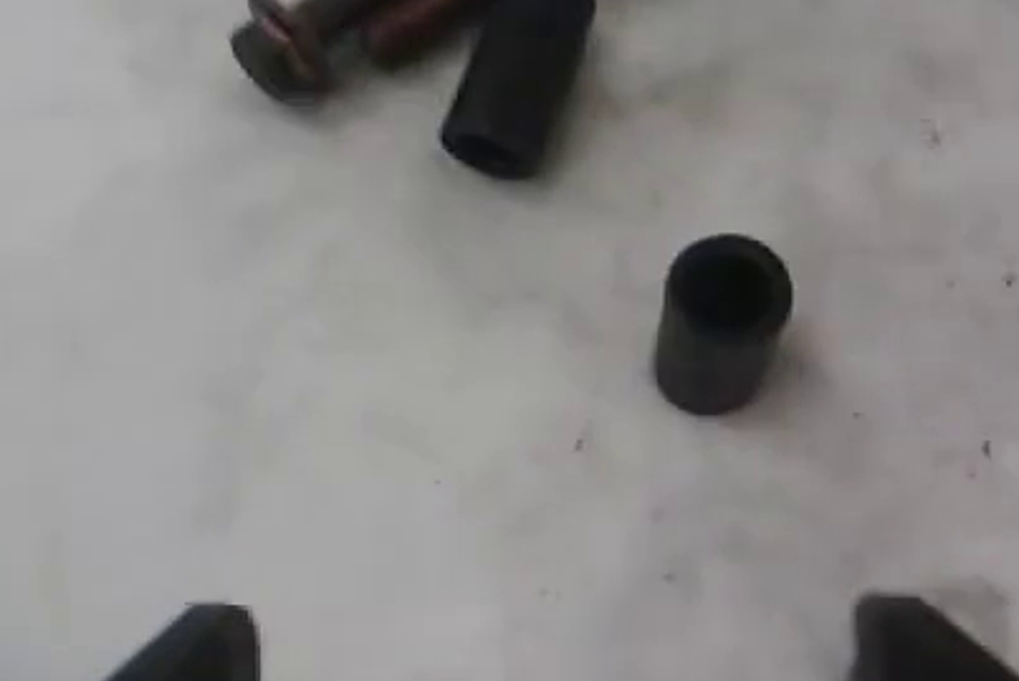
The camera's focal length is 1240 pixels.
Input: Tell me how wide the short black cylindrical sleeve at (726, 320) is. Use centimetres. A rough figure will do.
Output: 2 centimetres.
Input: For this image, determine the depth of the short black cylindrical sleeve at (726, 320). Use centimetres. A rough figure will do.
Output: 19 centimetres.
